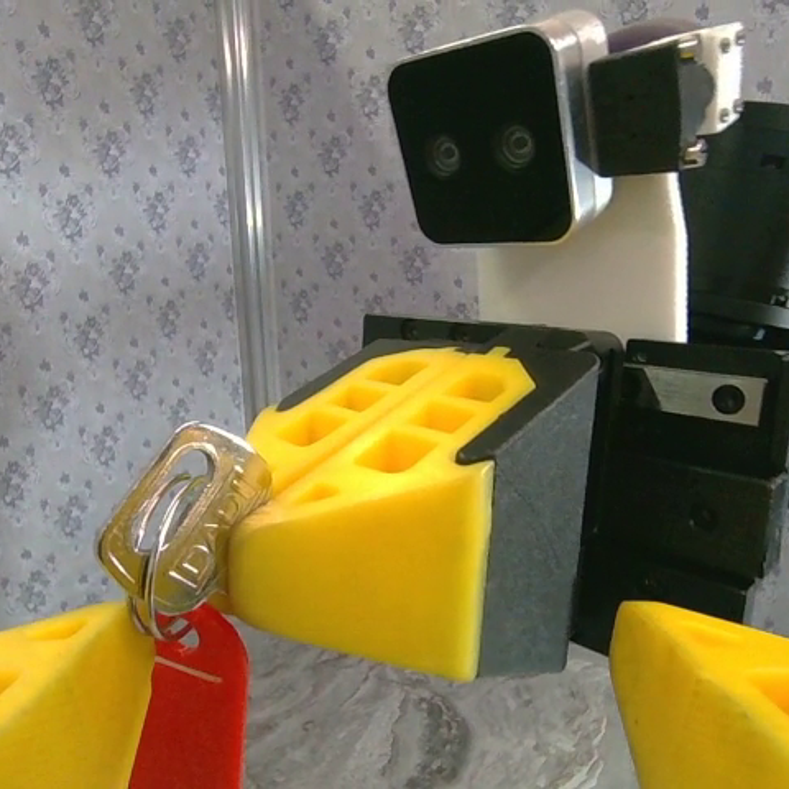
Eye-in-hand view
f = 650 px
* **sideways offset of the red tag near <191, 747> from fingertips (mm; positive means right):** -29
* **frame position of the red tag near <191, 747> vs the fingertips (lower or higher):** lower
